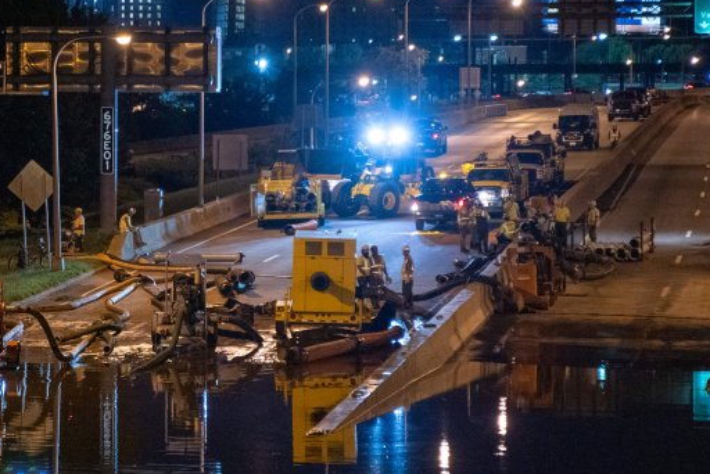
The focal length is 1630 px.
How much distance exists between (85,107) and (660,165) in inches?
1001

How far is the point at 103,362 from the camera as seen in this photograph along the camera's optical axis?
29.8 metres

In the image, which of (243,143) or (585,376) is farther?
(243,143)

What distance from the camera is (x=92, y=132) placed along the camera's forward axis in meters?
73.1

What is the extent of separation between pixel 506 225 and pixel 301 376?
14.1 meters

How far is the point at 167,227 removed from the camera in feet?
169

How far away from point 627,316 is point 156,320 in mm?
10158

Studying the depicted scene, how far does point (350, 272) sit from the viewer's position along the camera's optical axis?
30.4 m

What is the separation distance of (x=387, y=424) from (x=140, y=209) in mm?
48199

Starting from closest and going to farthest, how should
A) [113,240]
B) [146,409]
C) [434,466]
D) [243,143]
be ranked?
[434,466], [146,409], [113,240], [243,143]

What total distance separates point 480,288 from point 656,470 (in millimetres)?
14815

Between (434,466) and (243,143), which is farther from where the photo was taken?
(243,143)

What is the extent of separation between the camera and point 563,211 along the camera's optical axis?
41.0m

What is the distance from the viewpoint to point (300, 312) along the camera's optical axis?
101 ft

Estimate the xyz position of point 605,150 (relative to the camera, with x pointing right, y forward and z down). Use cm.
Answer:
(1220, 8047, -422)

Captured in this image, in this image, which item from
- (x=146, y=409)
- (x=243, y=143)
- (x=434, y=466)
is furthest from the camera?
(x=243, y=143)

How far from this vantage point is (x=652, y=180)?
6458cm

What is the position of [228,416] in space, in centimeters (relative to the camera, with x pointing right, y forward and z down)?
(-188, 2409, 267)

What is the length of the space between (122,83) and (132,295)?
60.3 ft

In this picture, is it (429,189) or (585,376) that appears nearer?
(585,376)

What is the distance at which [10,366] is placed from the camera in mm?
28755

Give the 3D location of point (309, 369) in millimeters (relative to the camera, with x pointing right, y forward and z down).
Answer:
(-799, 28838, 2348)

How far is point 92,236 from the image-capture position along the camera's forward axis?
175 ft
